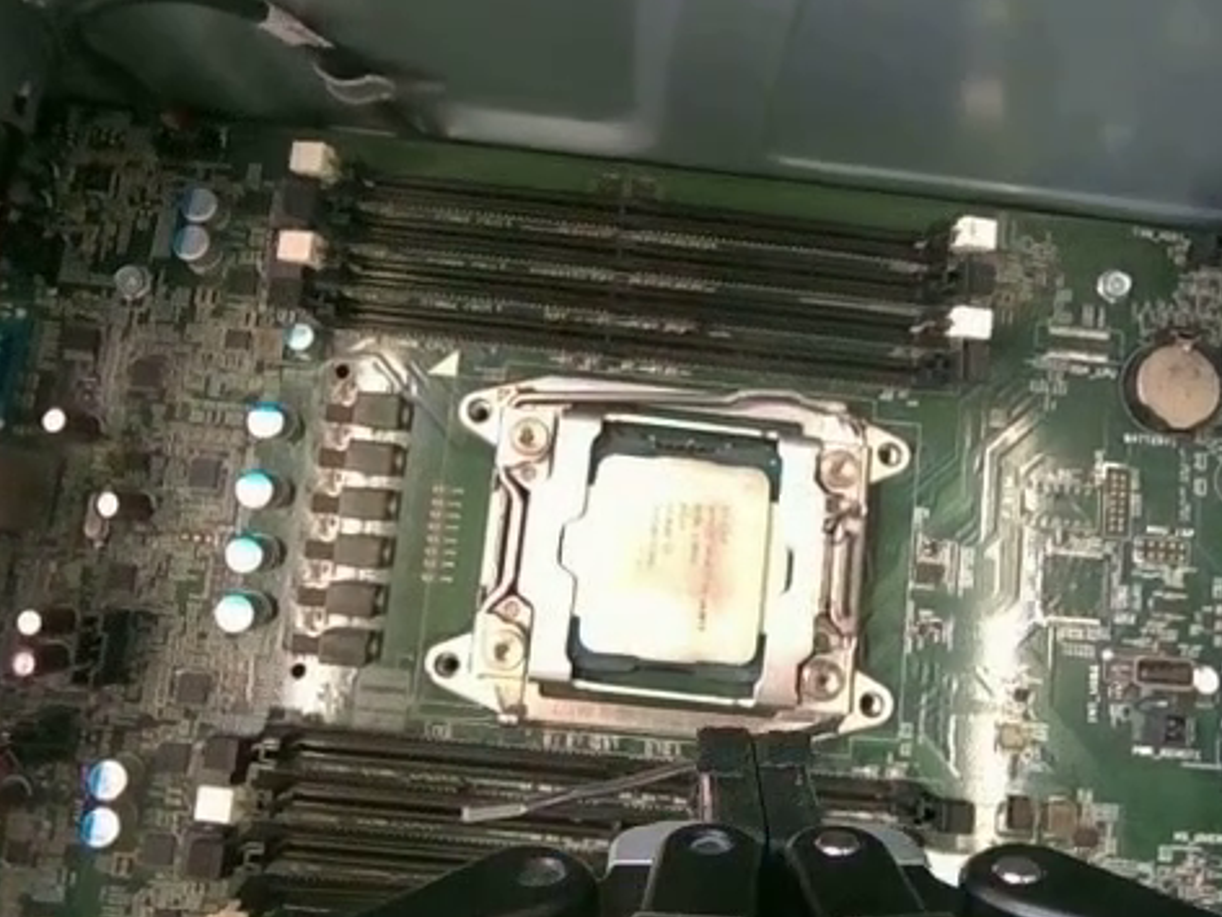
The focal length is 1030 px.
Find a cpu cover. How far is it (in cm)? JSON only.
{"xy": [834, 555], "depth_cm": 22.8}
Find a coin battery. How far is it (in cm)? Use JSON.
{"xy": [1174, 379], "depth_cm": 23.8}
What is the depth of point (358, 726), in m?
0.222
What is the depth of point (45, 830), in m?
0.214
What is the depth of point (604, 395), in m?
0.230
